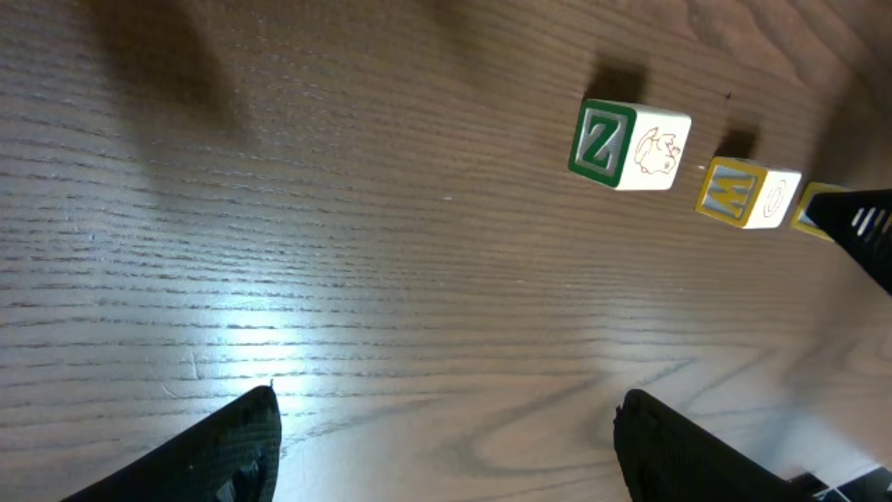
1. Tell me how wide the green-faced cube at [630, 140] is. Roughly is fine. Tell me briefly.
4 centimeters
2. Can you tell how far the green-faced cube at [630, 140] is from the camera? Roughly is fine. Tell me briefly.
16 centimeters.
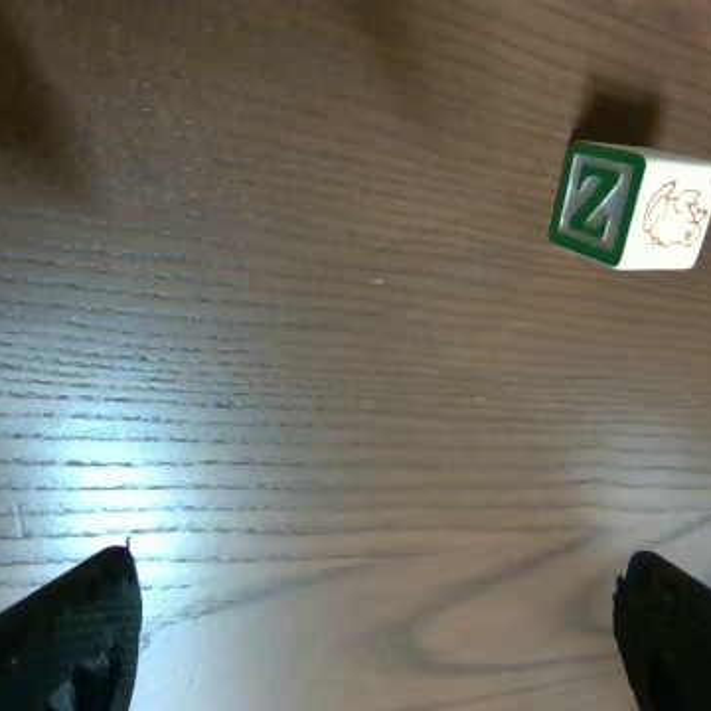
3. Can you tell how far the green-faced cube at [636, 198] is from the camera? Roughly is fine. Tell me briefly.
16 centimeters.
